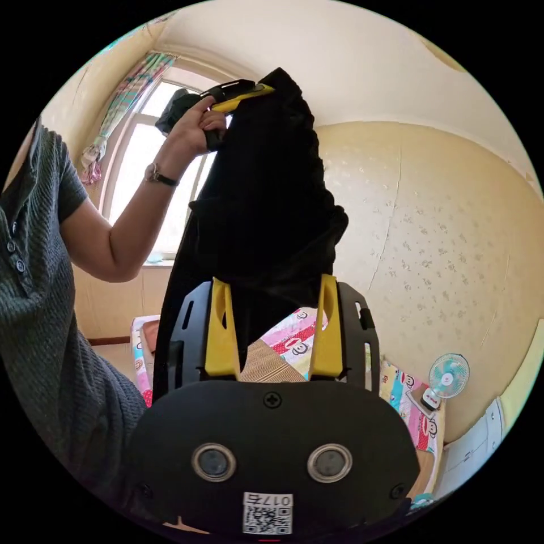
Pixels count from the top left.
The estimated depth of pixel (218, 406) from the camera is 4.1 centimeters.
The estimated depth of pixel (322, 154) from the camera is 162.4 centimeters.
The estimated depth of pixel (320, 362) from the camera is 6.2 centimeters.
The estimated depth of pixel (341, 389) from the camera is 4.6 centimeters.
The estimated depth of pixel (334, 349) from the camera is 6.7 centimeters.
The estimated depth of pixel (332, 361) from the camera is 6.2 centimeters.
